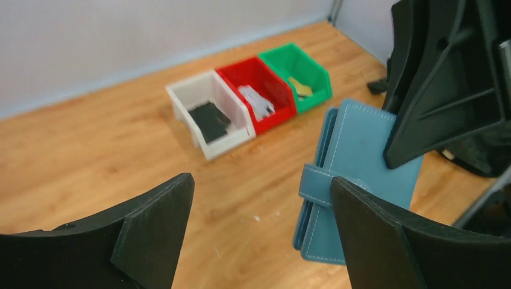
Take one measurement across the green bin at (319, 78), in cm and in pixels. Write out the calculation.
True span: about 18.8 cm
Edges: (280, 46), (320, 103)
Span in pixels = sqrt((320 - 280)^2 + (103 - 46)^2) = 70 px
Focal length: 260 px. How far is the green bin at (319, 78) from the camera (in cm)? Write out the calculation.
Depth = focal length * true span / span in pixels = 260 * 18.8 / 70 = 69.8 cm
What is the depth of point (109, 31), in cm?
57.3
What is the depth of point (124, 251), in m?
0.08
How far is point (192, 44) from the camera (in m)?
0.72
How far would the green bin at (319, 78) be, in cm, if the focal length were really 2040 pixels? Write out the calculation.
Depth = focal length * true span / span in pixels = 2040 * 18.8 / 70 = 547.9 cm
